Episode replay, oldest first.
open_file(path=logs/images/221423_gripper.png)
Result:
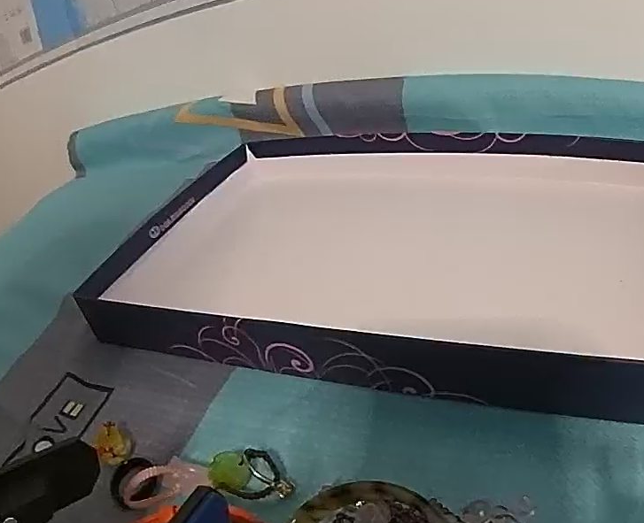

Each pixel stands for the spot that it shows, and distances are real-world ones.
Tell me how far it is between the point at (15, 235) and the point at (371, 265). About 41.0 centimeters.
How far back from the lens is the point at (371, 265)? About 27.8 centimeters.
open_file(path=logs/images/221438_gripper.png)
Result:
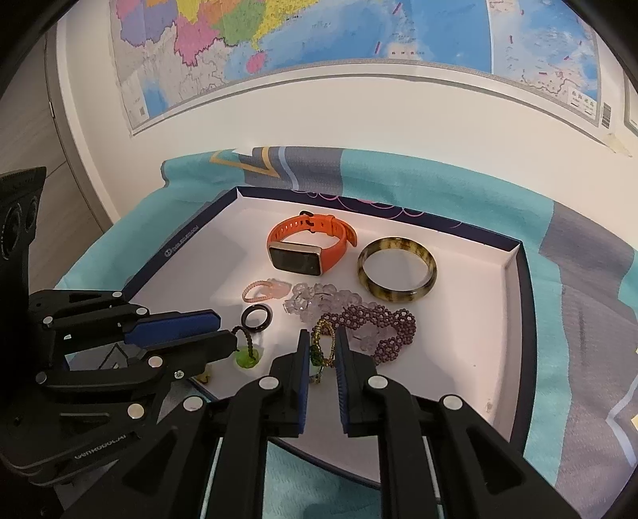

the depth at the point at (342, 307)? About 15.4 centimeters.
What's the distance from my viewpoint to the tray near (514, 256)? About 15.3 centimeters.
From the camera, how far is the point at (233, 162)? About 34.0 centimeters.
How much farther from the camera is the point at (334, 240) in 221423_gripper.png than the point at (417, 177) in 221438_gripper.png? 7.5 centimeters.
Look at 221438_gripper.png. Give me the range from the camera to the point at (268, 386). About 7.6 centimeters.
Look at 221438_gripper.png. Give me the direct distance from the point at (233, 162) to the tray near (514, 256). About 38.8 centimeters.
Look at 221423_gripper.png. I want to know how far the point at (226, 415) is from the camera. About 21.9 centimeters.
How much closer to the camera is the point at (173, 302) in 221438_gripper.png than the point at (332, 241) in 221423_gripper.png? 11.9 centimeters.
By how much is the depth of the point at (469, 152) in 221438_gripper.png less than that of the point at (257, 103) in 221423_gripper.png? 28.2 centimeters.
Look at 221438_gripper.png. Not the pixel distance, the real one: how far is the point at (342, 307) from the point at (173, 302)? About 14.8 centimeters.
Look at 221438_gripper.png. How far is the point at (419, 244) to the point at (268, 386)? About 15.9 centimeters.
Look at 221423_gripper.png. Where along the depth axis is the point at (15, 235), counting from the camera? About 49.7 centimeters.
